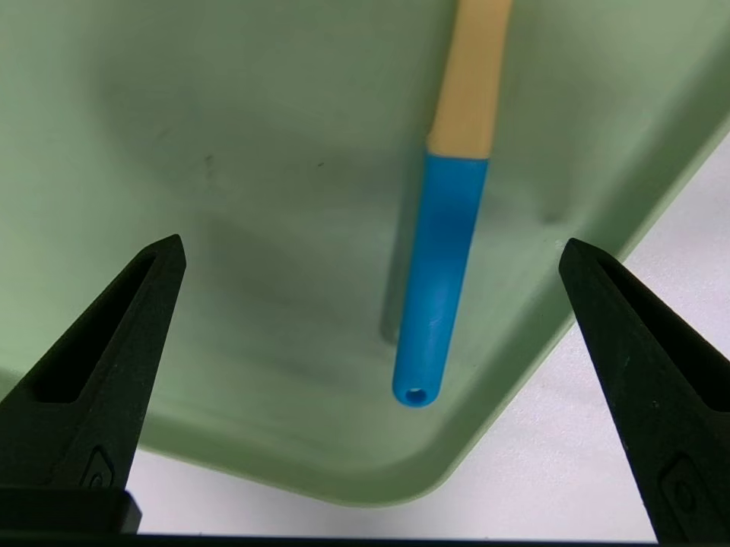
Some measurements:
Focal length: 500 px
which nearer the spot at column 318, row 317 vs the blue handle at column 441, row 259 = blue handle at column 441, row 259
3D dist the spot at column 211, row 377 to the blue handle at column 441, row 259 (cm) = 9.7
the spot at column 224, row 195 camera range (cm) = 13.5
nearest to cam (the spot at column 254, row 267|the spot at column 690, row 73) = spot at column 690, row 73
